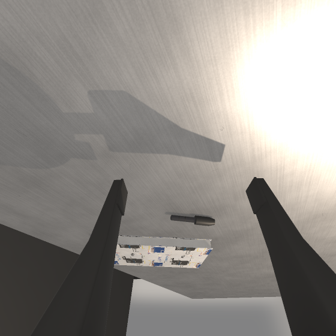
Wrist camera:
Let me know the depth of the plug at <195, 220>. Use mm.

It's about 204 mm away.

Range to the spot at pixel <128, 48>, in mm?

85 mm, roughly.

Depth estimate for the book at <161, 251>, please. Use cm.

Close to 27.1 cm.

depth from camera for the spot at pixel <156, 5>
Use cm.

Close to 7.3 cm.

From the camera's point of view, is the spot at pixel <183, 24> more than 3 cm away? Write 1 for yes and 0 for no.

1

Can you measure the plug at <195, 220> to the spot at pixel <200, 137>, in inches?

I'd say 4.6 in.

